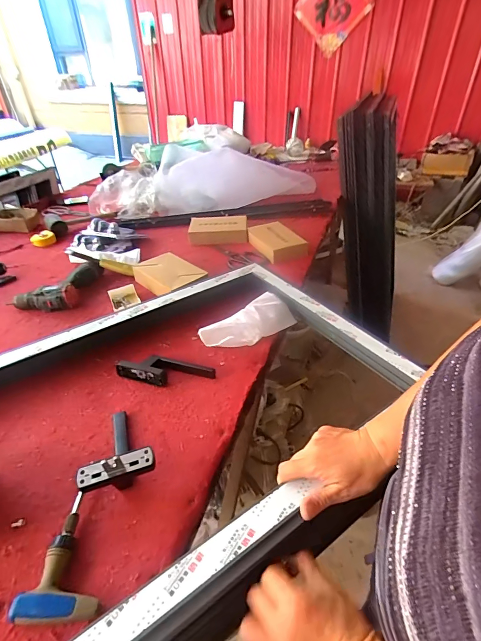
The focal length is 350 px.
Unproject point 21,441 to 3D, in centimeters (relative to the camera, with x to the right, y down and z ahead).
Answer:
(-35.5, 19.6, 56.7)

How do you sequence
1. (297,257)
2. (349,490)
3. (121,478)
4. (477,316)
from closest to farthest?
(349,490), (121,478), (297,257), (477,316)

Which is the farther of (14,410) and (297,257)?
(297,257)

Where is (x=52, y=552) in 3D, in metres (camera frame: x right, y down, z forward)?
(-0.221, 0.273, 0.412)

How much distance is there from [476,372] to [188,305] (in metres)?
0.624

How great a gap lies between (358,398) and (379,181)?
0.986 metres

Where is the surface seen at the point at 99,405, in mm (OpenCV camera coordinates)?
(-251, 150, 622)

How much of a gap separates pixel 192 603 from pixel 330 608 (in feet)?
0.442

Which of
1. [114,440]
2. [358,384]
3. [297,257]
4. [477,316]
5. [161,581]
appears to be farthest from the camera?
[477,316]

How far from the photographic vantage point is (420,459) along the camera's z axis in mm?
217

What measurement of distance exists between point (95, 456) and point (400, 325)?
2212 millimetres

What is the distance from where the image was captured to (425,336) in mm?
2306

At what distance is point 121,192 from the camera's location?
55.90 inches

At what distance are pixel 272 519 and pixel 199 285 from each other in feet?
1.725

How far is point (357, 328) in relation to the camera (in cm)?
66.5

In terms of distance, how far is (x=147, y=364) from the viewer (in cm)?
65.9

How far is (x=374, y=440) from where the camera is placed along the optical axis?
0.416 metres

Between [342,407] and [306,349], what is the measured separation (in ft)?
1.050

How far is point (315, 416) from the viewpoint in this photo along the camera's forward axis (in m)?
1.590

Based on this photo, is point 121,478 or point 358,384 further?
point 358,384

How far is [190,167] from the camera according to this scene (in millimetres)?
1328

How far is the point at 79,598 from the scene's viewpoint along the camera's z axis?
387 millimetres

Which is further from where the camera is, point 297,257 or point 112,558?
point 297,257
